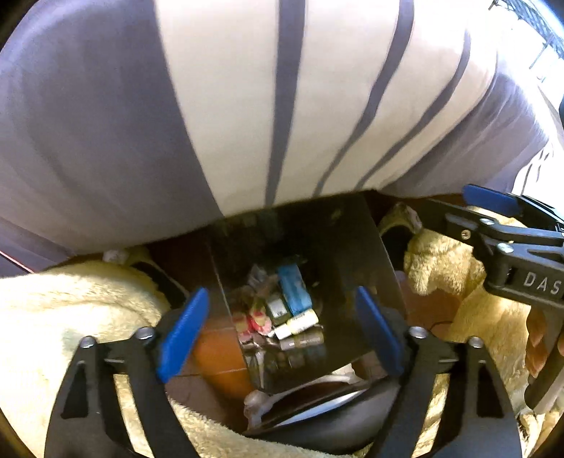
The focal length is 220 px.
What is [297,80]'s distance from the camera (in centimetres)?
8.3

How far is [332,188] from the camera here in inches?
8.86

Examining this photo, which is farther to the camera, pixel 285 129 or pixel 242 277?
pixel 242 277

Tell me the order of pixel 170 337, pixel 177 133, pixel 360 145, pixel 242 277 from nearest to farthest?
pixel 170 337 < pixel 177 133 < pixel 360 145 < pixel 242 277

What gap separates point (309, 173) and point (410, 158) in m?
0.10

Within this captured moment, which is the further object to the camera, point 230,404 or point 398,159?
point 230,404

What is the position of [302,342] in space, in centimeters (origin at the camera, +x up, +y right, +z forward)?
(-20.5, 3.6, 36.6)

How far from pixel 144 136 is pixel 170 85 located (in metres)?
0.03

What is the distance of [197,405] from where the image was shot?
0.31m

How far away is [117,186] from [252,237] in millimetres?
317

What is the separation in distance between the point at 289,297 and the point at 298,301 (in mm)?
19

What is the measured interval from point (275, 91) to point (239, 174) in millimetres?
70

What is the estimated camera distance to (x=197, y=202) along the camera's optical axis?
0.17 meters

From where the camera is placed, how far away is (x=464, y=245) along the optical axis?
0.26 metres

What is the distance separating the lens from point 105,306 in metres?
0.16

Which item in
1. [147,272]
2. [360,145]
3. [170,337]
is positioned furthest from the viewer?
[147,272]

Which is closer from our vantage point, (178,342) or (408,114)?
(178,342)

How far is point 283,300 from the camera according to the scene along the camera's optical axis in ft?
1.29

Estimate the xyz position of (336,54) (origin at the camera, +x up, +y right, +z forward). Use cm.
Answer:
(7.5, 2.3, 7.2)

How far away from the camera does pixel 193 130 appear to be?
0.310ft

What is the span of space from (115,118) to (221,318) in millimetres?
378

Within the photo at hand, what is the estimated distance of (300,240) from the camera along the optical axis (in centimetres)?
42.4

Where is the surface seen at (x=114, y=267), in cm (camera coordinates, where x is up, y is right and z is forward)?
(-4.6, -20.3, 21.1)
